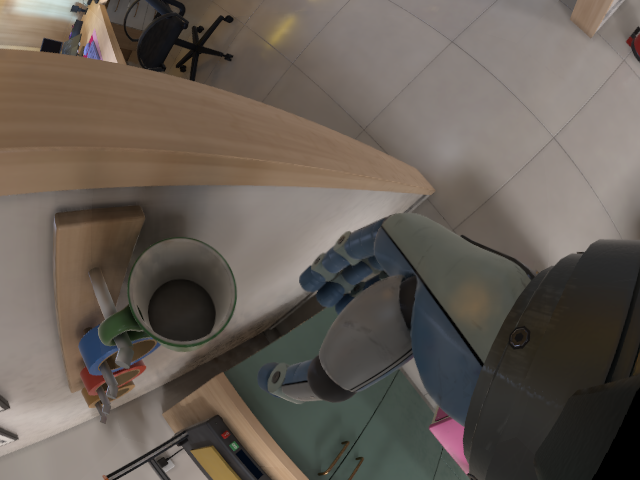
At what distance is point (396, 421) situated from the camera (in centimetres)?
99.3

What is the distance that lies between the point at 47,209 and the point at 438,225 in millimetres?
215

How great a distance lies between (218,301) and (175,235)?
0.077 m

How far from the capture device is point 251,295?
26.55 inches

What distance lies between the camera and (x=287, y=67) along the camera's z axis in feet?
4.678

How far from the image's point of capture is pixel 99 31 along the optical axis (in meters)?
1.215

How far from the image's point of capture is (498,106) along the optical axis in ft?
3.142

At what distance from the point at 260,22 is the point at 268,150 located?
1824mm

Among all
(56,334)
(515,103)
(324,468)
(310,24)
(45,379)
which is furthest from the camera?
(310,24)

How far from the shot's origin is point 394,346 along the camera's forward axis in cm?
7.3

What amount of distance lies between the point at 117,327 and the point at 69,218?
0.079 meters

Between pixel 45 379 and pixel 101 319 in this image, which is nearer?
pixel 101 319

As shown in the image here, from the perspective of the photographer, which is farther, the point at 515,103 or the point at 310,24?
the point at 310,24

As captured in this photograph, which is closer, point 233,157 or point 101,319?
point 233,157

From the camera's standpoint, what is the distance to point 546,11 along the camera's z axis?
72.5cm

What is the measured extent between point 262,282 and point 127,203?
0.473 meters

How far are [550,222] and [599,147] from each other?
1.328ft

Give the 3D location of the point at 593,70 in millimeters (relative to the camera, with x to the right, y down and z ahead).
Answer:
(1158, -718, 687)

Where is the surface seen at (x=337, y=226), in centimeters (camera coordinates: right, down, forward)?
(3.9, -3.0, 64.4)

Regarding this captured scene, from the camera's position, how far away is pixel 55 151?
0.311ft

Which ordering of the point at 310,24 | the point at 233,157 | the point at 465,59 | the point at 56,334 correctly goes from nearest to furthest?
the point at 233,157, the point at 56,334, the point at 465,59, the point at 310,24

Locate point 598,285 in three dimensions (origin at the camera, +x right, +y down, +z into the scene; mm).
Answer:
(40, 7, 28)

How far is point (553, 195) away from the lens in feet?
2.946
